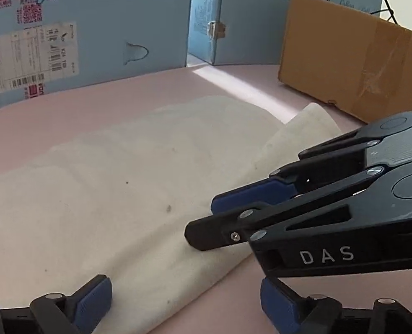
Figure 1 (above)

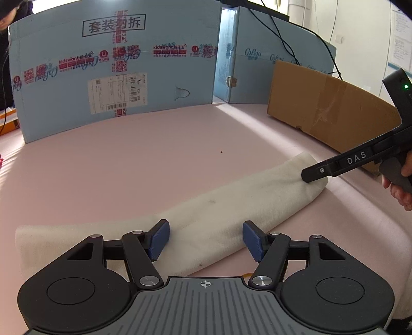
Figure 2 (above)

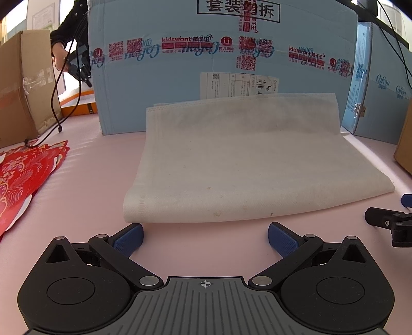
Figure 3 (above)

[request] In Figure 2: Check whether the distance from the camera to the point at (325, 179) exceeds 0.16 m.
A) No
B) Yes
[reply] B) Yes
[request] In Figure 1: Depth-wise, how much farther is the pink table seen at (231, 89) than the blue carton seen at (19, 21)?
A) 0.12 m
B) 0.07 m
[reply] A) 0.12 m
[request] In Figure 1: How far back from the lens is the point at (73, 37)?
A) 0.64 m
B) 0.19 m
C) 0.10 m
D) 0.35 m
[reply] D) 0.35 m
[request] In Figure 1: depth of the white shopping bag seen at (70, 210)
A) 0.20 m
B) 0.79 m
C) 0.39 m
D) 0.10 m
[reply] A) 0.20 m
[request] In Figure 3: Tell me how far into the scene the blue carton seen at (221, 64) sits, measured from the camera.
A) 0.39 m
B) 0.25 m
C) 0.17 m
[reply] B) 0.25 m
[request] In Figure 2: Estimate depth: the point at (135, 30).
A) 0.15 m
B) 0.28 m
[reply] B) 0.28 m
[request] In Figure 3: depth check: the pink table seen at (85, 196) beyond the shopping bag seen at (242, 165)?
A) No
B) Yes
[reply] A) No
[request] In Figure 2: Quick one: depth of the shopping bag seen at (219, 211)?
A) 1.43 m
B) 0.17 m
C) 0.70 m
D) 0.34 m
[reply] B) 0.17 m
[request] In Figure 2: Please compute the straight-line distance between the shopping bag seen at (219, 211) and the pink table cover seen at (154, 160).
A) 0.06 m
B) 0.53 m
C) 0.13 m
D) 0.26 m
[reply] C) 0.13 m
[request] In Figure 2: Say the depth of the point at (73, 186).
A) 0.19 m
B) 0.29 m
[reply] A) 0.19 m
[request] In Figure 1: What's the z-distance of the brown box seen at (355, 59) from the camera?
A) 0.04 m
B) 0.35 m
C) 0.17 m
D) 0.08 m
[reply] B) 0.35 m
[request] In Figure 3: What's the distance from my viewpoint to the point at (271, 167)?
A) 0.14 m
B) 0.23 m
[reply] B) 0.23 m
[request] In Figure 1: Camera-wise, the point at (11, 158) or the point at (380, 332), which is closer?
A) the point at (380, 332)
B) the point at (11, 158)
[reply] A) the point at (380, 332)
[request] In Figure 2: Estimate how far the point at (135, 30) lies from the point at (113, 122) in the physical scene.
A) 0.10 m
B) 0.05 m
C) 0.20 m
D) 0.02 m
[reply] C) 0.20 m
